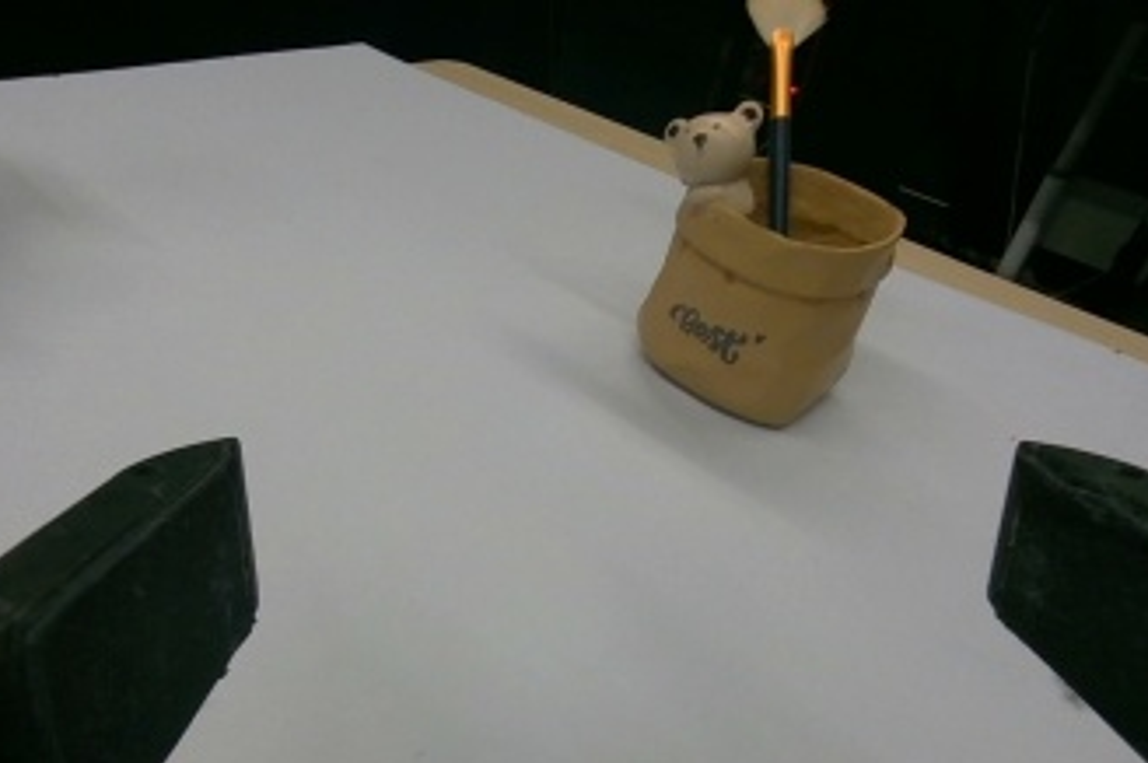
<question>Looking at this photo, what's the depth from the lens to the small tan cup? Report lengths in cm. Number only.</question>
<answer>25.9</answer>
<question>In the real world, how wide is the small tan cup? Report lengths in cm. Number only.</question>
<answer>7.3</answer>
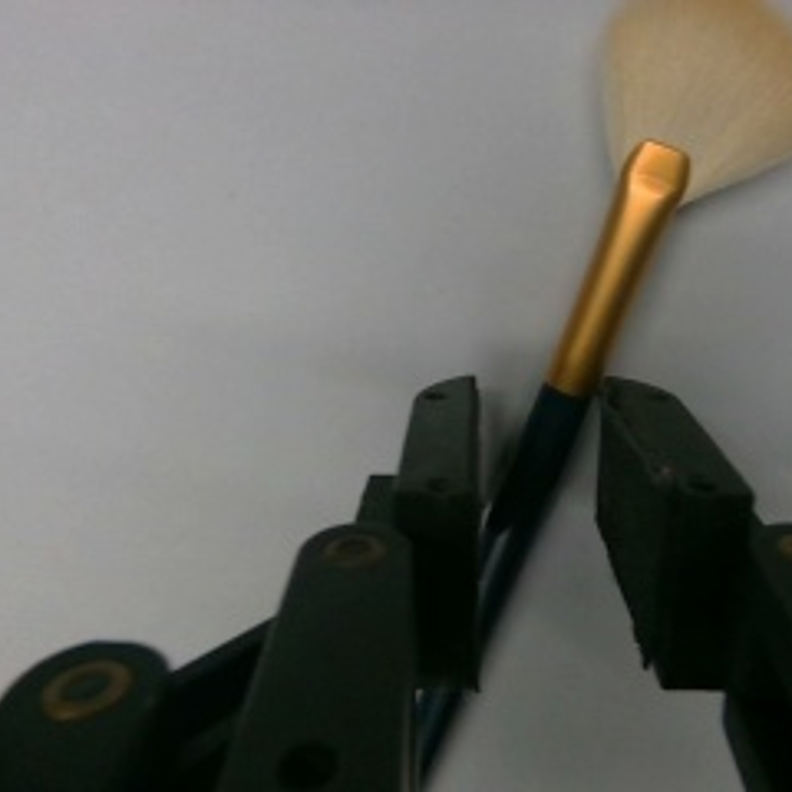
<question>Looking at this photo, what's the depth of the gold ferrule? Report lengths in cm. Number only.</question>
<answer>9.5</answer>
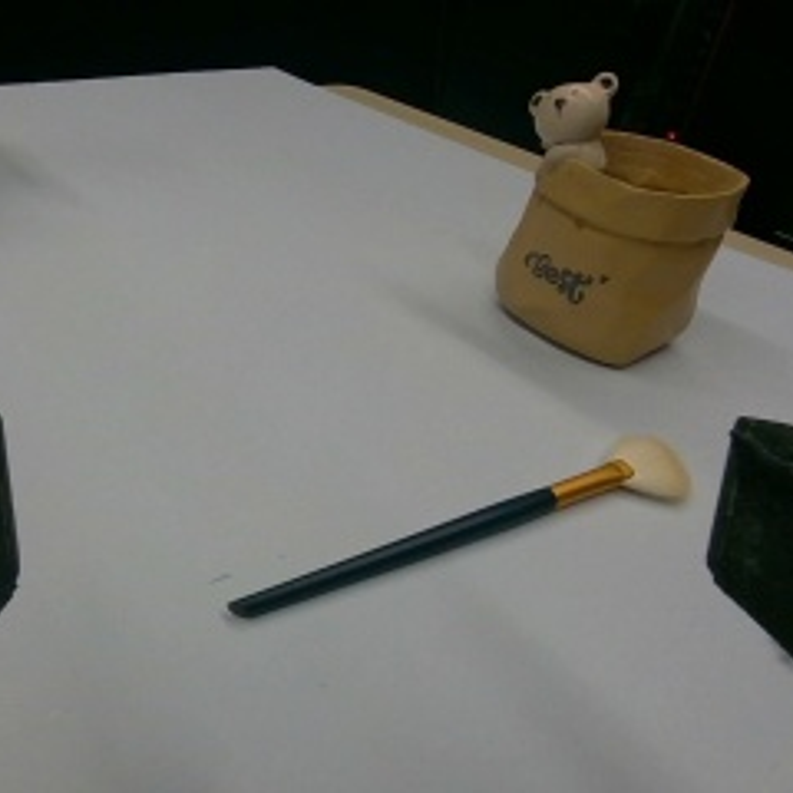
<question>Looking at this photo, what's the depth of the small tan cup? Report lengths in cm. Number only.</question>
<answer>27.2</answer>
